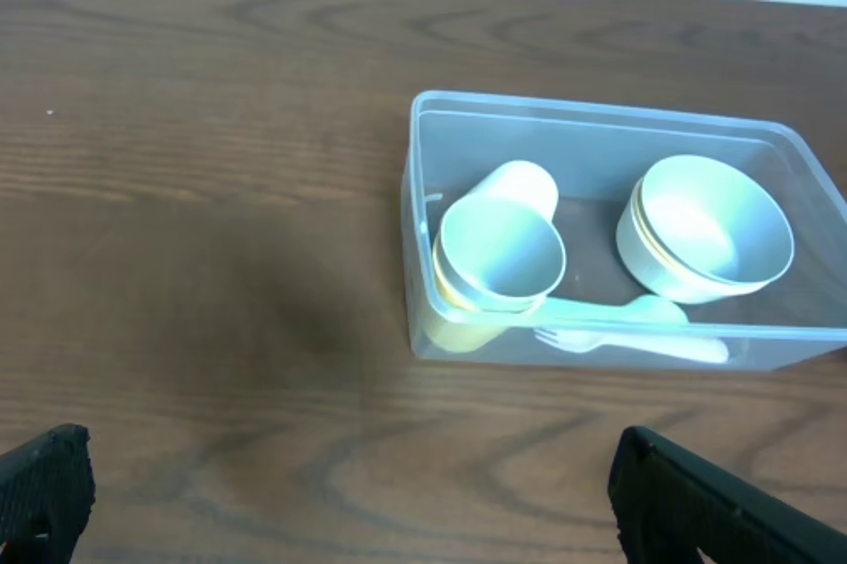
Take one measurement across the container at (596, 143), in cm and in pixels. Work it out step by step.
True size ≈ 19.4 cm
Edges: (633, 366), (647, 109)
Size in pixels = √((647 - 633)² + (366 - 109)²) = 257 px
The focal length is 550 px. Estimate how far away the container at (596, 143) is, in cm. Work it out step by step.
Depth = focal length · true size / size in pixels = 550 · 19.4 / 257 = 41.5 cm
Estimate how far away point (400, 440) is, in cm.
36.8
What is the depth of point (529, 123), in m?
0.415
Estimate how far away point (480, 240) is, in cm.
36.2
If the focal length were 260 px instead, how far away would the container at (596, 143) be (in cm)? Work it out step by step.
Depth = focal length · true size / size in pixels = 260 · 19.4 / 257 = 19.6 cm
